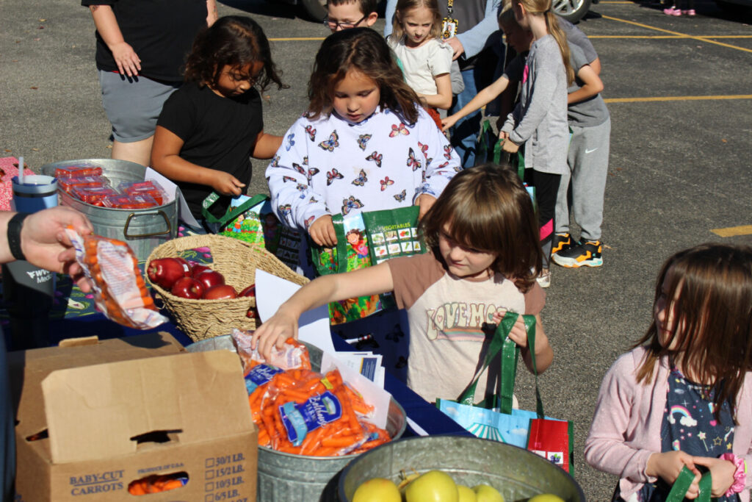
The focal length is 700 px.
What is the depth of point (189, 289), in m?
2.50
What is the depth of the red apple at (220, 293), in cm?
252.3
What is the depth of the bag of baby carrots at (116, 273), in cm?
154.3
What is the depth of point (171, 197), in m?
3.11
